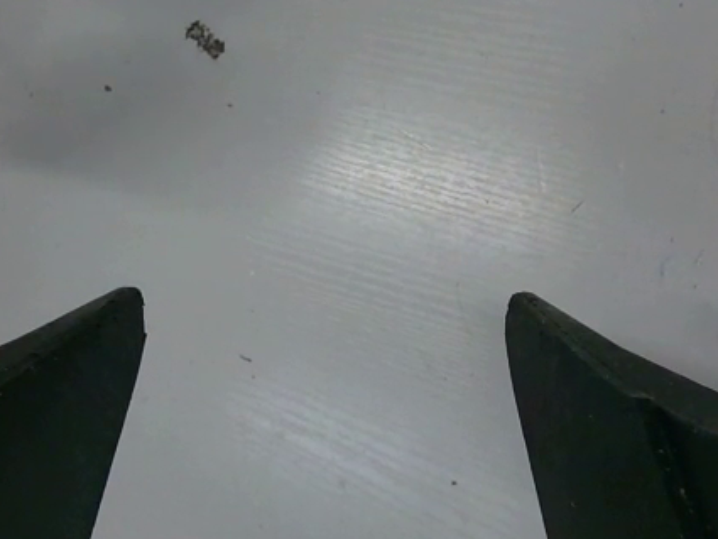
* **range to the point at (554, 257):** 26.3 centimeters.
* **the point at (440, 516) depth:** 28.8 centimeters.
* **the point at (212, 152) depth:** 33.5 centimeters.
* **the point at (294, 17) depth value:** 31.1 centimeters.
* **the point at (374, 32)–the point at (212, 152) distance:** 10.4 centimeters.
